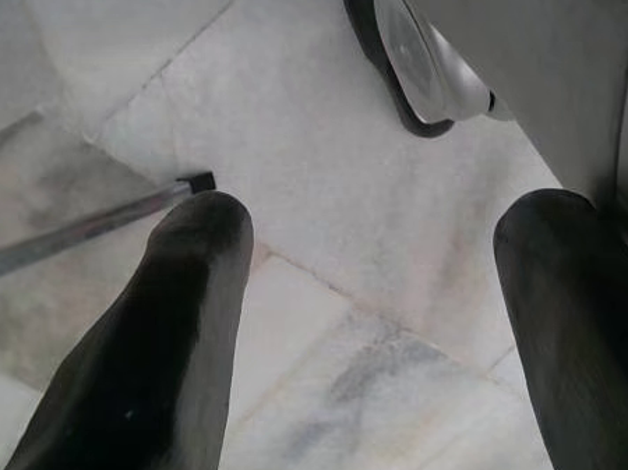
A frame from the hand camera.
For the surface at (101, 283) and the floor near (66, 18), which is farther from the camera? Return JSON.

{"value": "surface at (101, 283)"}

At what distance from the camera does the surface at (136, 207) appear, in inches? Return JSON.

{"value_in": 20}

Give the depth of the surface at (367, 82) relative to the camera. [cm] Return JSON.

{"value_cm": 54}

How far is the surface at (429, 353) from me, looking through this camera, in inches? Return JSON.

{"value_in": 25}

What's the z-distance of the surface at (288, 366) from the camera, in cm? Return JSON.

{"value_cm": 64}

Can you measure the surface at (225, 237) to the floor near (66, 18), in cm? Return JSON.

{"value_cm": 52}

